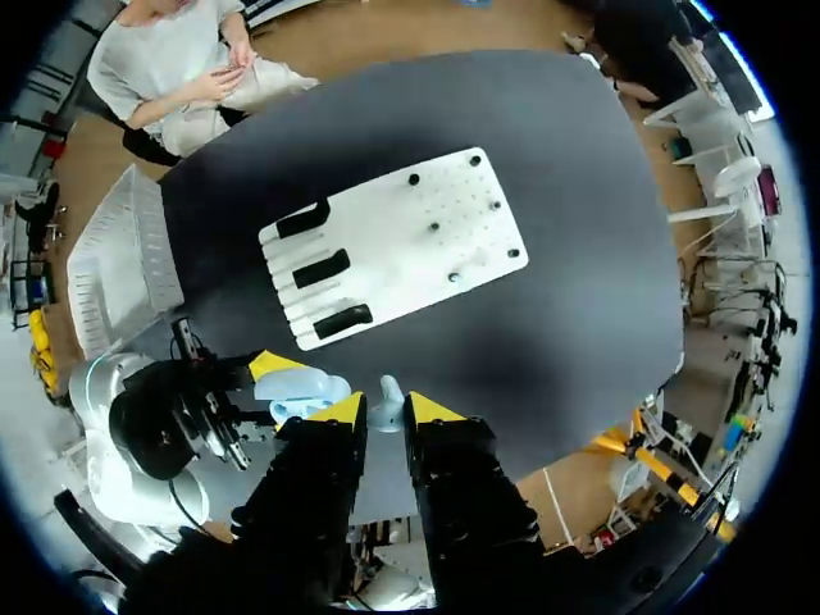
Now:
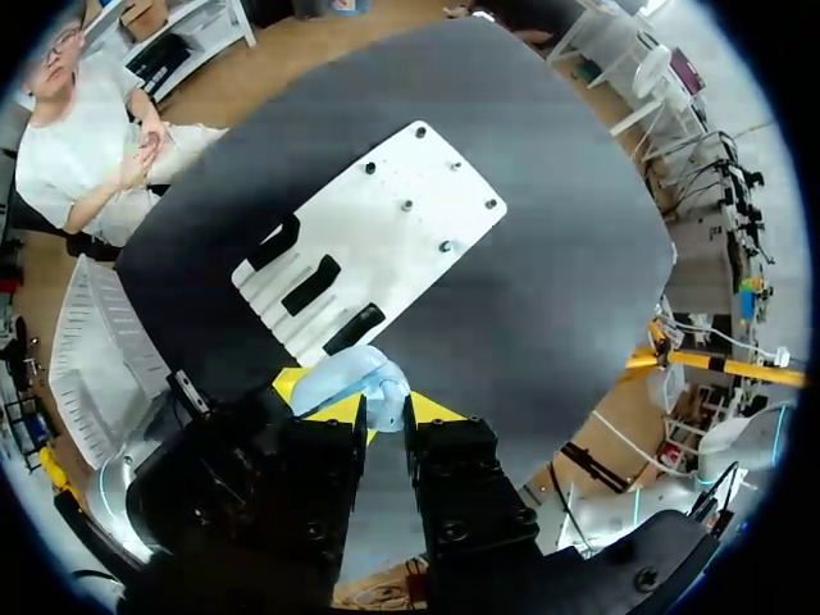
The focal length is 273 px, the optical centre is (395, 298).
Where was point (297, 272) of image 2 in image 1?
[315, 251]
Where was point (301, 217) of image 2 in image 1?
[332, 204]
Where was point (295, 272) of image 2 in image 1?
[313, 250]
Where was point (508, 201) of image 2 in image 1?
[531, 256]
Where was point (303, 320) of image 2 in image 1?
[306, 294]
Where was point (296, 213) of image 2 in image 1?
[329, 199]
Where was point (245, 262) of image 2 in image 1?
[273, 225]
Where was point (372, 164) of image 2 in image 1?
[416, 176]
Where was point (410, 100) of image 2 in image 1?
[479, 123]
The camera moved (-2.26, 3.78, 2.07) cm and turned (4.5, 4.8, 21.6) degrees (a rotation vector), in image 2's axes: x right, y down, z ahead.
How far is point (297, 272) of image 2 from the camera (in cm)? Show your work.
In image 1: (315, 251)
Lens distortion: small
Without the rotation = (315, 251) rotated by (-4.5, -4.8, -21.6) degrees = (282, 309)
Disparity in y = 309 - 272 = 37 px
Pixels from centre = 309 - 298 = 11 px
Depth = (focal length * move down - pixels from centre * move ahead) / disparity = (273 * 3.78 - 11 * 2.07) / 37 = (1031.94 - 22.77) / 37 = 1009.17 / 37 = 27.3 cm
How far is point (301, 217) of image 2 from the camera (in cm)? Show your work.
In image 1: (332, 204)
Lens distortion: small
Without the rotation = (332, 204) rotated by (-4.5, -4.8, -21.6) degrees = (283, 259)
Disparity in y = 259 - 217 = 42 px
Pixels from centre = 259 - 298 = -39 px
Depth = (focal length * move down - pixels from centre * move ahead) / disparity = (273 * 3.78 - (-39) * 2.07) / 42 = (1031.94 - (-80.73)) / 42 = 1112.67 / 42 = 26.5 cm
